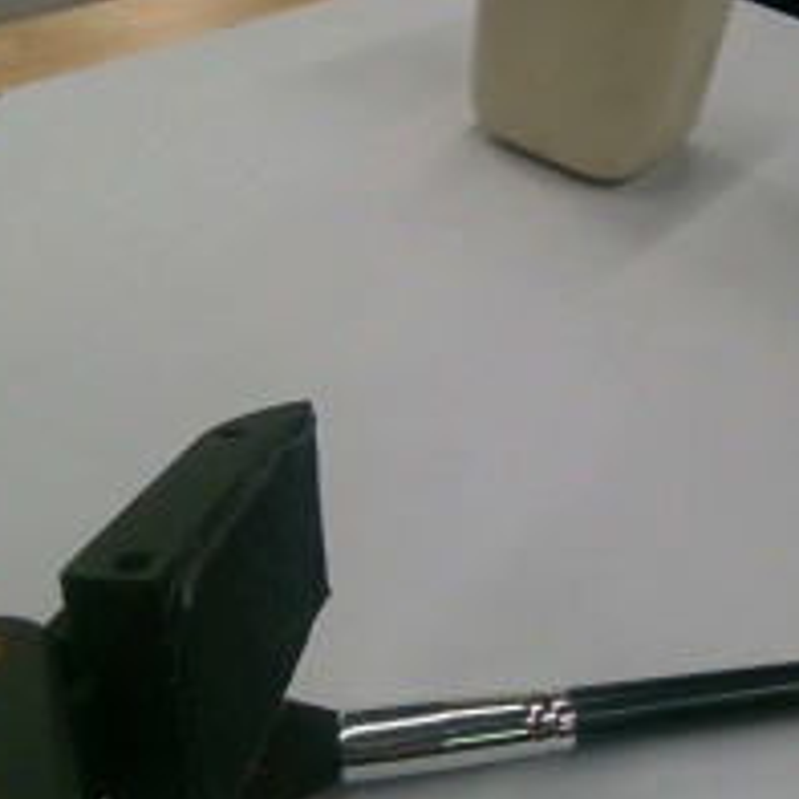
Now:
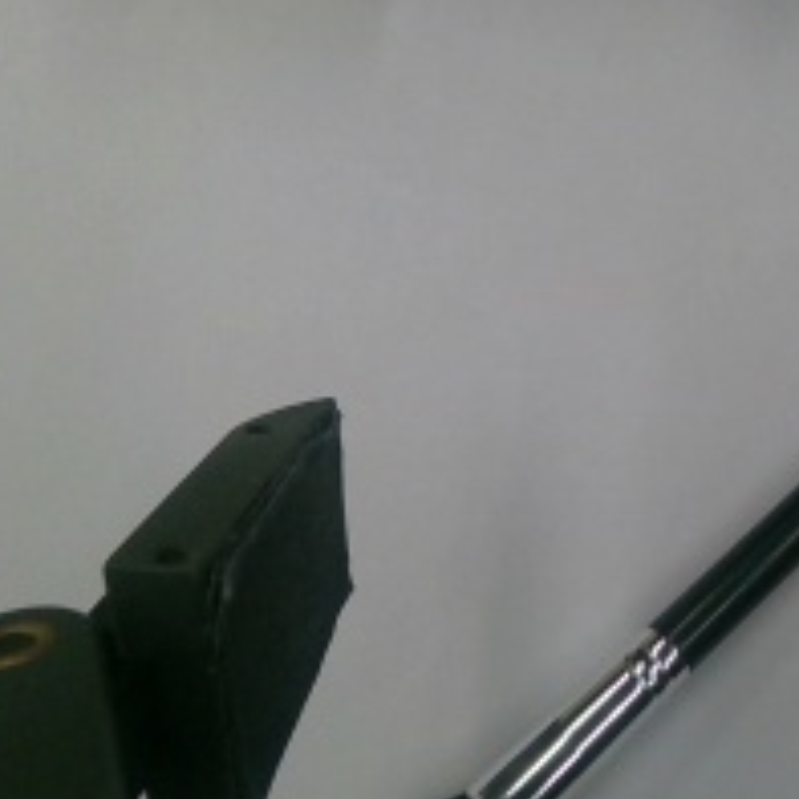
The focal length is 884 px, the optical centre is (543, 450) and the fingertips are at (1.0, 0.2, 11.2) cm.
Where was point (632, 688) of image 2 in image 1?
[519, 718]
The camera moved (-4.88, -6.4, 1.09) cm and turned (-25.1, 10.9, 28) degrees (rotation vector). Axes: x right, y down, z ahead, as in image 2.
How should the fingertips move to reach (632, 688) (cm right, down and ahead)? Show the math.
In image 1: (519, 718)
Lens distortion: small
Corrected for the turn = (519, 718) rotated by (25.1, -10.9, -28) degrees = (390, 358)
Shift in y = 358 - 688 = -330 px
Pixels from centre = 358 - 450 = -92 px
Depth = (focal length × move down - pixels from centre × move ahead) / shift = (884 × (-6.4) - (-92) × 1.09) / (-330) = (-5657.6 - (-100.28)) / (-330) = -5557.32 / (-330) = 16.8 cm
Right of the camera = (x - centre x) × depth / focal length = (632 - 543) × 16.8 / 884 = 1.7 cm
Down from the camera = (y - centre y) × depth / focal length = (688 - 450) × 16.8 / 884 = 4.5 cm
From the fingertips = (right, down, depth) - fingertips = (1.7, 4.5, 16.8) - (1.0, 0.2, 11.2) = (0.7, 4.3, 5.6) cm
Would the fingertips close on that exact spot? no
